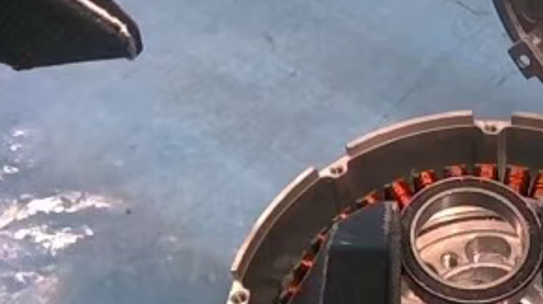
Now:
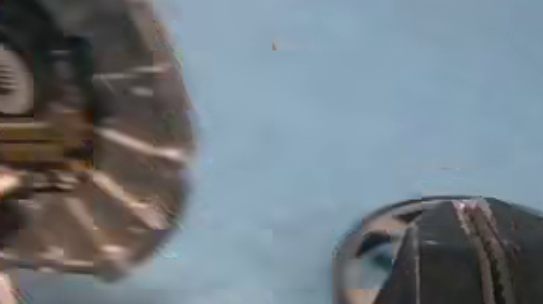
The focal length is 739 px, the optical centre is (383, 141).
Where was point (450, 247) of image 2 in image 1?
on the gripper
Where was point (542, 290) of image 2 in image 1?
on the gripper
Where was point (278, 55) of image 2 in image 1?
out of view
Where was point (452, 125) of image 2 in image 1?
out of view
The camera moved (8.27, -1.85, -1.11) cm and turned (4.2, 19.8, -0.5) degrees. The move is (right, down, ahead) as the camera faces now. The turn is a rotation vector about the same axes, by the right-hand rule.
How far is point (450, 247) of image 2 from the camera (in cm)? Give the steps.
In image 1: it moves with the camera, so can't triangulate
Depth by eye: about 8.2 cm
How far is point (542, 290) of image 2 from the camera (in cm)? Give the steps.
In image 1: it moves with the camera, so can't triangulate
Depth by eye: about 7.5 cm
